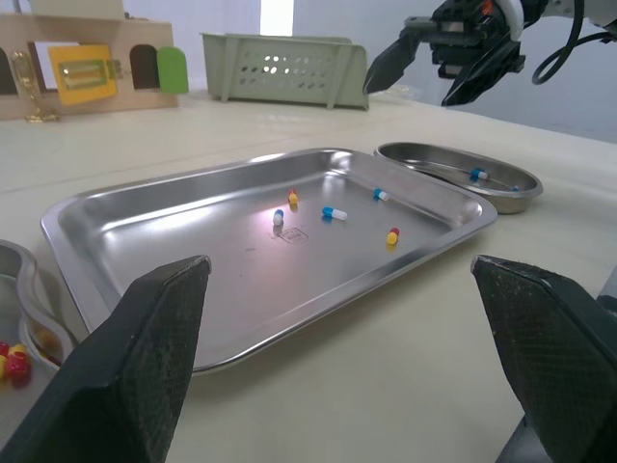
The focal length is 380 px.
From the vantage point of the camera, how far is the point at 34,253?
244 millimetres

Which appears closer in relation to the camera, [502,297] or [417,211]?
[502,297]

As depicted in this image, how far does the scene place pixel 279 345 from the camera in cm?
19.1

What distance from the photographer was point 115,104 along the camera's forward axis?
60.3 cm

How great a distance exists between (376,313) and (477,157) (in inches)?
11.77

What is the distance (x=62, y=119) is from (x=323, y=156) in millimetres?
408

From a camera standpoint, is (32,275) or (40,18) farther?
(40,18)

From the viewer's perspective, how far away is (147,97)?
0.633m

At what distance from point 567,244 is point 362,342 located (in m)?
0.224

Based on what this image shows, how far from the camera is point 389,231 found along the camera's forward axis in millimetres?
315

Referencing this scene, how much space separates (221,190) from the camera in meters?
0.351

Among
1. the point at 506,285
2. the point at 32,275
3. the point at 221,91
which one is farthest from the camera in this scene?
the point at 221,91

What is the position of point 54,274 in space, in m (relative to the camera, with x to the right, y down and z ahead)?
(-0.157, 0.026, 0.222)

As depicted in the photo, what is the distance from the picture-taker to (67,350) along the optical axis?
6.10 inches

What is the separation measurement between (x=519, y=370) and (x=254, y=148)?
434 millimetres

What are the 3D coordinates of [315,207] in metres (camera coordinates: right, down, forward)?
(0.000, -0.021, 0.343)

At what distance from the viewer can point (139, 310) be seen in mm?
67

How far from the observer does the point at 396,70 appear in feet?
1.216

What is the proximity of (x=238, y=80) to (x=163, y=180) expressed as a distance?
458mm

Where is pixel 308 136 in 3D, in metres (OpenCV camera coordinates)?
(-0.009, -0.137, 0.546)

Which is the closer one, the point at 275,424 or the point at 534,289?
the point at 534,289

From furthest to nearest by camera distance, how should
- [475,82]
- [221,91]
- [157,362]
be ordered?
[221,91], [475,82], [157,362]

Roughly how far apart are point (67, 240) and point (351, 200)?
23.4cm
